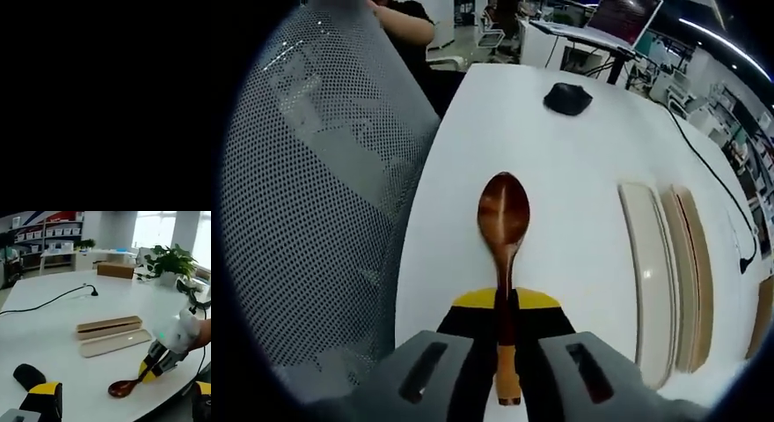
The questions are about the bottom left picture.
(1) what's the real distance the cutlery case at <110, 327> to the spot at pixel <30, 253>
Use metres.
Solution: 6.29
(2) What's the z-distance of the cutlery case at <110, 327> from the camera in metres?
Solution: 0.46
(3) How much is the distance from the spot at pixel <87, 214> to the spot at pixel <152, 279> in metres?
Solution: 5.82
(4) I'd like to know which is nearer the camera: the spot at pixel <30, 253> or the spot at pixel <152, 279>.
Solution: spot at pixel <152, 279>
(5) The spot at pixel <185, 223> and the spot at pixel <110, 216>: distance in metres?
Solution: 4.24
